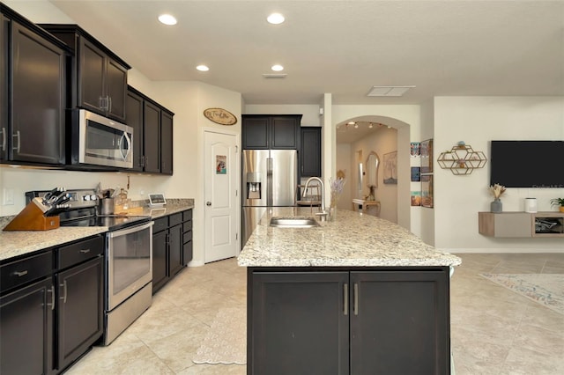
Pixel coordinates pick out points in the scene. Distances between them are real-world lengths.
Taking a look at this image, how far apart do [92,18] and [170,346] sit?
9.49 ft

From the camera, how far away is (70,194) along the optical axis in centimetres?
267

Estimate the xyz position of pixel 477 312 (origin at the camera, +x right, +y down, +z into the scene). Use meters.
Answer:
(1.81, 1.17, 2.84)

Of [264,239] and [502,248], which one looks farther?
[502,248]

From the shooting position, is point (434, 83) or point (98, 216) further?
point (434, 83)

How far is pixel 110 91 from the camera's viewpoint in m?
2.66

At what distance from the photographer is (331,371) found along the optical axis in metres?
1.29

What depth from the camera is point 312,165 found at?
555 centimetres

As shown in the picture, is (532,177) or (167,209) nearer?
(167,209)

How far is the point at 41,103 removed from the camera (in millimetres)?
1989

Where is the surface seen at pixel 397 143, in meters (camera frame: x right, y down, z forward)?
(2.66, -1.01, 7.06)

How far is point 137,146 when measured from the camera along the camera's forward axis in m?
3.41

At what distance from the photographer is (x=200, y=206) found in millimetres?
4445

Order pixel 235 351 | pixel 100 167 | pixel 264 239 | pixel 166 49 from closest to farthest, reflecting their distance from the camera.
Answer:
pixel 264 239 < pixel 235 351 < pixel 100 167 < pixel 166 49

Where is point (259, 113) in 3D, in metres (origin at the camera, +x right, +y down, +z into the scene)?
(-0.42, -1.41, 5.77)

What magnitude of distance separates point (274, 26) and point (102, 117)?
174 cm

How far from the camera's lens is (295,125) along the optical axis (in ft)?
17.3

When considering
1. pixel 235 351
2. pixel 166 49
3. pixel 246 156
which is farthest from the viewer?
pixel 246 156

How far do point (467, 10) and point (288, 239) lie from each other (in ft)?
8.47

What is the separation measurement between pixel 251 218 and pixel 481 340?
11.5ft

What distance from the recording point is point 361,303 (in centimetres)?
131

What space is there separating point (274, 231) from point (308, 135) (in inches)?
151

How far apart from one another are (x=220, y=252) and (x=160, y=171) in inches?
59.9
